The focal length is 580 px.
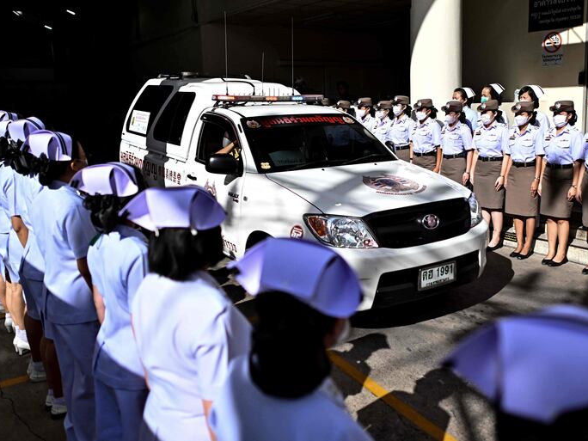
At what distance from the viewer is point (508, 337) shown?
91 centimetres

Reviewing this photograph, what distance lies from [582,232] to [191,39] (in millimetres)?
14118

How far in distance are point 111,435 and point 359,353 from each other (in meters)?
2.43

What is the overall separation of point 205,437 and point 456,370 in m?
1.27

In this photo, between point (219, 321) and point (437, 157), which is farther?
point (437, 157)

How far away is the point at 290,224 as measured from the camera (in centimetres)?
484

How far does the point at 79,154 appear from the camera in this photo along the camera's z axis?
3740 millimetres

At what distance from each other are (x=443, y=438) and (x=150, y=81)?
6569 millimetres

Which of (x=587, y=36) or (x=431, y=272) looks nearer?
(x=431, y=272)

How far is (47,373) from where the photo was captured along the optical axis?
12.6ft

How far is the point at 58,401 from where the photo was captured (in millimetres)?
3918

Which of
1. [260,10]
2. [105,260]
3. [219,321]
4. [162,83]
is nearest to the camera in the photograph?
[219,321]

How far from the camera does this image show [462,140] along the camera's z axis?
25.4 ft

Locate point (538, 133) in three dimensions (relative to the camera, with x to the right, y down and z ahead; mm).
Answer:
(2847, -1011, 6769)

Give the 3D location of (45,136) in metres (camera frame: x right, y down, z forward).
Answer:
(-1.52, -0.52, 3.56)

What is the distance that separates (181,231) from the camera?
2087mm

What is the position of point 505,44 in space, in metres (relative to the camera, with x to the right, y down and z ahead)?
(4.24, -3.54, 11.69)

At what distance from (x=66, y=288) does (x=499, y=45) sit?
35.9 feet

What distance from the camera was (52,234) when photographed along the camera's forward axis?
121 inches

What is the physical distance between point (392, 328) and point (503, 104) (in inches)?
308

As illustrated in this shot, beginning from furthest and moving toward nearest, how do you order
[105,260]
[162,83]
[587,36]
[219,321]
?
[587,36] > [162,83] > [105,260] > [219,321]

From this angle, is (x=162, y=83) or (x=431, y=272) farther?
(x=162, y=83)

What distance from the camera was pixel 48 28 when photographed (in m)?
28.8
